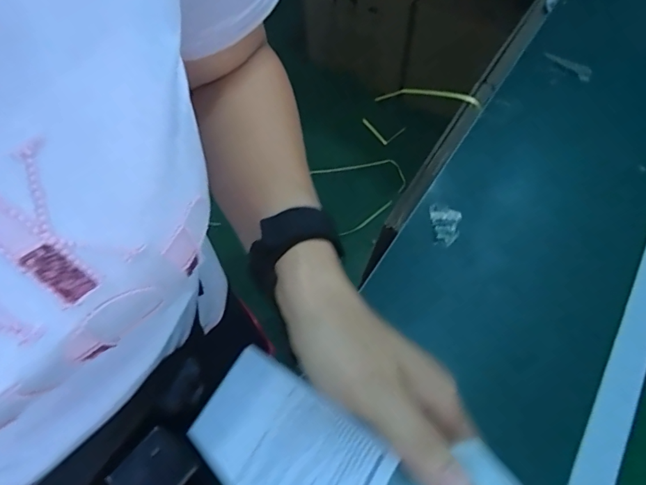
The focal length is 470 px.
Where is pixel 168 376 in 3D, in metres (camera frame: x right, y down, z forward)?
(-0.118, 0.102, 0.358)

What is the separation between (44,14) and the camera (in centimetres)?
14.3

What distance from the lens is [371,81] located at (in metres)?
1.70

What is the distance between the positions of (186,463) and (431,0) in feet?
4.95

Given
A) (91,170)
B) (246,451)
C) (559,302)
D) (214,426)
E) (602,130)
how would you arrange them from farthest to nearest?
(602,130), (559,302), (214,426), (246,451), (91,170)

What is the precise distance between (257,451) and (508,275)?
0.49 meters

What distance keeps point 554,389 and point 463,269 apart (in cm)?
19.4

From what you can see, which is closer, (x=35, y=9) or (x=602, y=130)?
(x=35, y=9)

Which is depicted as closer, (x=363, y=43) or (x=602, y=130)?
(x=602, y=130)

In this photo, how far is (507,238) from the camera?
693 mm

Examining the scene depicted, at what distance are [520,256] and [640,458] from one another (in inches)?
14.15

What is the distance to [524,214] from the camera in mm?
720

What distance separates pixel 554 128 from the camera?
83.8 centimetres

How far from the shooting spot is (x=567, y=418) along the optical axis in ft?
1.67

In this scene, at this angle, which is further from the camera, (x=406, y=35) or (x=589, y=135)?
(x=406, y=35)

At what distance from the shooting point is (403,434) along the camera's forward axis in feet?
0.68

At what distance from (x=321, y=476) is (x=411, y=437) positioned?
0.194ft

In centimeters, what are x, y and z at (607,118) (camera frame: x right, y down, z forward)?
(50.9, -22.2, 82.7)

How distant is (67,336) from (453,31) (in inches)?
59.80

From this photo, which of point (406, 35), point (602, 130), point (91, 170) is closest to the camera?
point (91, 170)

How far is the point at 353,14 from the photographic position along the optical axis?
5.431 ft

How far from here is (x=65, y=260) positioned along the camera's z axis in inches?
6.63

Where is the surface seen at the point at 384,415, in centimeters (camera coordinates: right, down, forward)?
(2.8, 7.8, 21.1)
